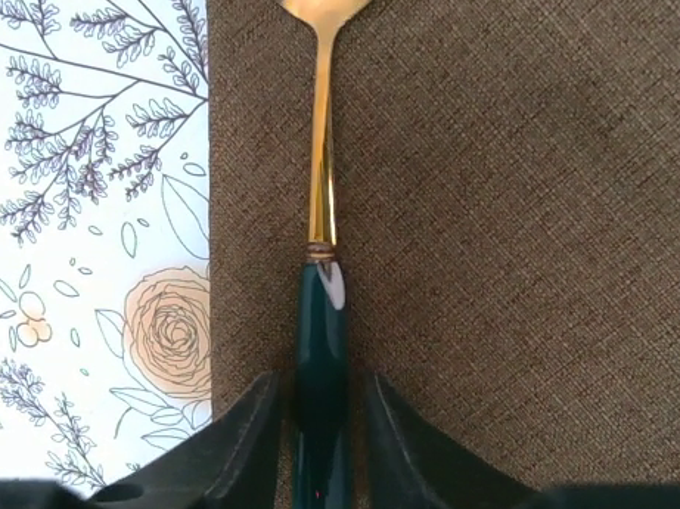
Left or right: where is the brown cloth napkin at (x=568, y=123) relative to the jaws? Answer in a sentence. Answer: Horizontally, the brown cloth napkin is offset from the gripper to the right.
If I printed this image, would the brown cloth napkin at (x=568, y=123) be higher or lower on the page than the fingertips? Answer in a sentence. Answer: The brown cloth napkin at (x=568, y=123) is higher in the image.
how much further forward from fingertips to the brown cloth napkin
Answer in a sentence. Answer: The approach depth from the fingertips to the brown cloth napkin is about 3.3 cm.
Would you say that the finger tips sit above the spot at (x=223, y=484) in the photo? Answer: Yes.
